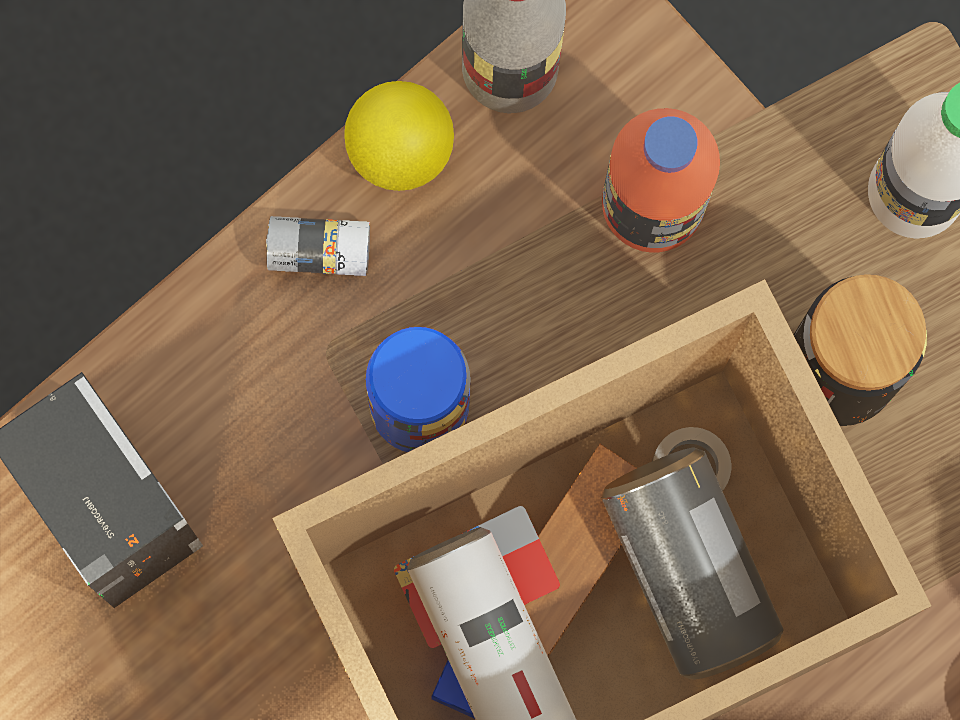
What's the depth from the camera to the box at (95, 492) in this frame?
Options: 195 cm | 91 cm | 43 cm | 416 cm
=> 195 cm
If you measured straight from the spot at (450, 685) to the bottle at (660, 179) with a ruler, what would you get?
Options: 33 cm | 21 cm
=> 33 cm
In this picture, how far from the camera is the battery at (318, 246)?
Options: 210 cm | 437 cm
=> 210 cm
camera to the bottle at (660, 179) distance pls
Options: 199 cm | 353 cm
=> 199 cm
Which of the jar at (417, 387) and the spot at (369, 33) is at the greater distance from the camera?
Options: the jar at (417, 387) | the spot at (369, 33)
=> the spot at (369, 33)
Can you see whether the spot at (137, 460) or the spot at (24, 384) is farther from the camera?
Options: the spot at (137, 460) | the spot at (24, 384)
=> the spot at (24, 384)
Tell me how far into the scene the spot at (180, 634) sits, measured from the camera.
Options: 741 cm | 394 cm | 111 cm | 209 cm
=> 209 cm
